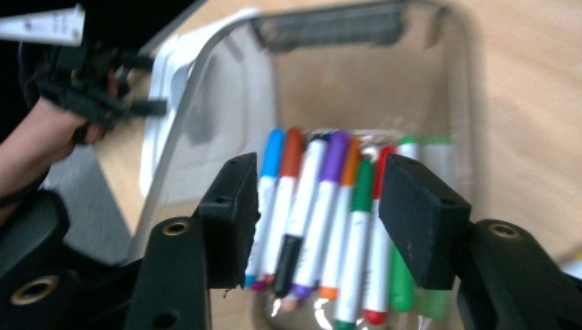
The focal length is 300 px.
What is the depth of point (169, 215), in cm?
17.4
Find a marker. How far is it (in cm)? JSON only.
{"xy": [308, 271], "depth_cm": 23.2}
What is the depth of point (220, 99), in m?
0.22
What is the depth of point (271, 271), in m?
0.24
